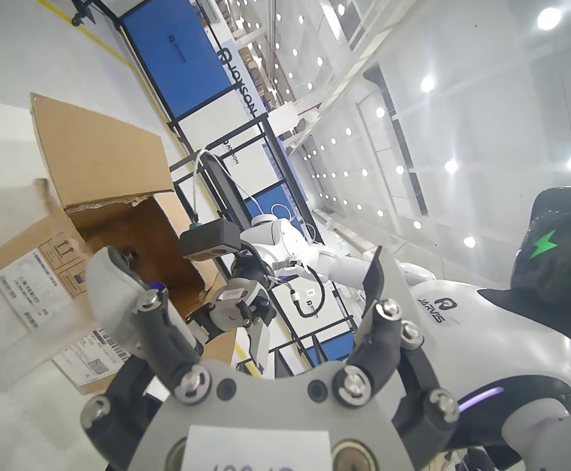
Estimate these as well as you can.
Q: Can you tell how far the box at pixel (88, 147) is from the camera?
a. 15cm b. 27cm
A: b
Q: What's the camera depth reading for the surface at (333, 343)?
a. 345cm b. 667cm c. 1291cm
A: a
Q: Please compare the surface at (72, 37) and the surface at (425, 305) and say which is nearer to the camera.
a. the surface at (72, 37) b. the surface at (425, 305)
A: b
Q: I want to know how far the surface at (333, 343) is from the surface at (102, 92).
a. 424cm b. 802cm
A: a
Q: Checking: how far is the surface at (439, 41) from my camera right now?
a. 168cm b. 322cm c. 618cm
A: b
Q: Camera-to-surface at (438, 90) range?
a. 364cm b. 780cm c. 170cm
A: a
